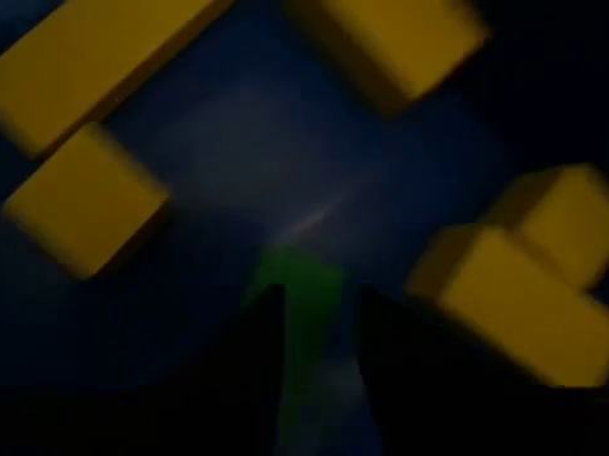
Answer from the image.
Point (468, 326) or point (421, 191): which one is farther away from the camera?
point (421, 191)

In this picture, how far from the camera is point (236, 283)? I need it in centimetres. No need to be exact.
14

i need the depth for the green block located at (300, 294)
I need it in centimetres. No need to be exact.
14

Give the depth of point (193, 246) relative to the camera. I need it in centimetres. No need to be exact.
14

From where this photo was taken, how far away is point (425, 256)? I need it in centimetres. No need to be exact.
15

